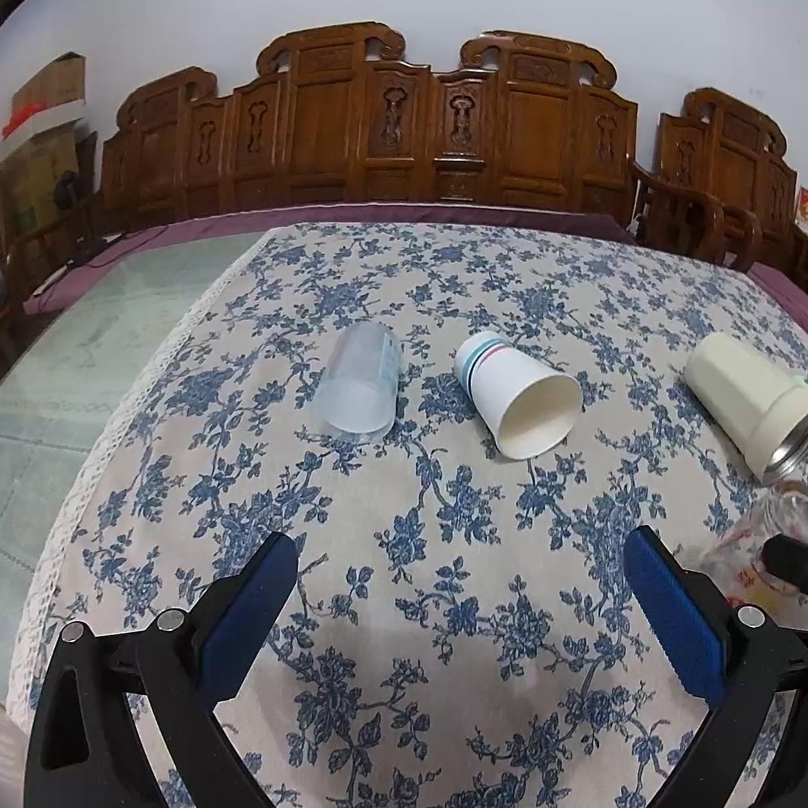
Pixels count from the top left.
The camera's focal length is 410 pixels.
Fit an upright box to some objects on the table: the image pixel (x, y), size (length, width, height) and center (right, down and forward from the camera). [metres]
- white paper cup: [528, 406]; [0.081, 0.072, 0.066]; [0.079, -0.012, 0.287] m

